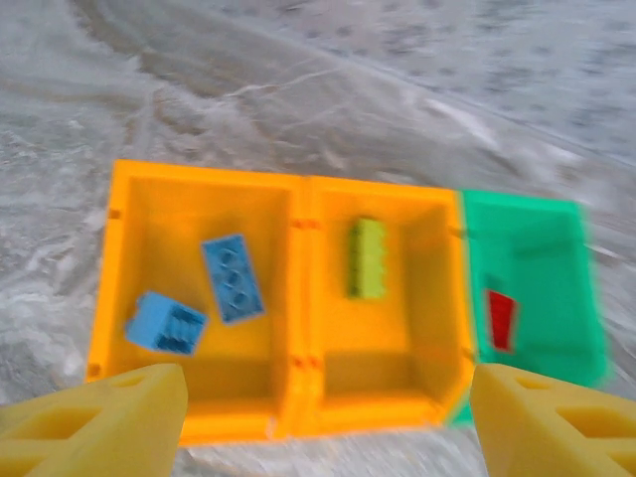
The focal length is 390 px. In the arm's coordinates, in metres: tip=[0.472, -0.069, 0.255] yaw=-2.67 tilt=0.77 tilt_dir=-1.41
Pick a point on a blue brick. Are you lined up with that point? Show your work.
Blue brick: at (239, 300)
Going straight down, the gripper lands at: (244, 362)
Gap right in the image ≈ -0.008 m
Gap up in the image ≈ 0.044 m
Image right, in the arm's axes = (cos(yaw), sin(yaw)) = (cos(-2.67), sin(-2.67)) = (-0.891, -0.454)
Image up, in the arm's axes = (-sin(yaw), cos(yaw)) = (0.454, -0.891)
Move = gap right × image right + gap up × image up = -0.008 × (-0.891, -0.454) + 0.044 × (0.454, -0.891) = (0.027, -0.036) m
Goal = tip + move = (0.472, -0.069) + (0.027, -0.036) = (0.499, -0.105) m
Length of the move = √(0.027² + (-0.036)²) = 0.045 m
Lined up (within 0.02 m)? 0.045 ≥ 0.02, so no
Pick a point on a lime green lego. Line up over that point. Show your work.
Lime green lego: at (368, 234)
Going straight down, the gripper lands at: (244, 362)
Gap right in the image ≈ 0.091 m
Gap up in the image ≈ 0.099 m
Image right, in the arm's axes = (cos(yaw), sin(yaw)) = (cos(-2.67), sin(-2.67)) = (-0.891, -0.454)
Image up, in the arm's axes = (-sin(yaw), cos(yaw)) = (0.454, -0.891)
Move = gap right × image right + gap up × image up = 0.091 × (-0.891, -0.454) + 0.099 × (0.454, -0.891) = (-0.036, -0.130) m
Goal = tip + move = (0.472, -0.069) + (-0.036, -0.130) = (0.436, -0.199) m
Length of the move = √((-0.036)² + (-0.130)²) = 0.135 m
Lined up already (within 0.02 m)? 0.135 ≥ 0.02, so no
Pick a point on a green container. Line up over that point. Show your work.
Green container: at (529, 253)
Going straight down, the gripper lands at: (244, 362)
Gap right in the image ≈ 0.259 m
Gap up in the image ≈ 0.097 m
Image right, in the arm's axes = (cos(yaw), sin(yaw)) = (cos(-2.67), sin(-2.67)) = (-0.891, -0.454)
Image up, in the arm's axes = (-sin(yaw), cos(yaw)) = (0.454, -0.891)
Move = gap right × image right + gap up × image up = 0.259 × (-0.891, -0.454) + 0.097 × (0.454, -0.891) = (-0.187, -0.204) m
Goal = tip + move = (0.472, -0.069) + (-0.187, -0.204) = (0.285, -0.273) m
Length of the move = √((-0.187)² + (-0.204)²) = 0.277 m
Lined up already (within 0.02 m)? 0.277 ≥ 0.02, so no
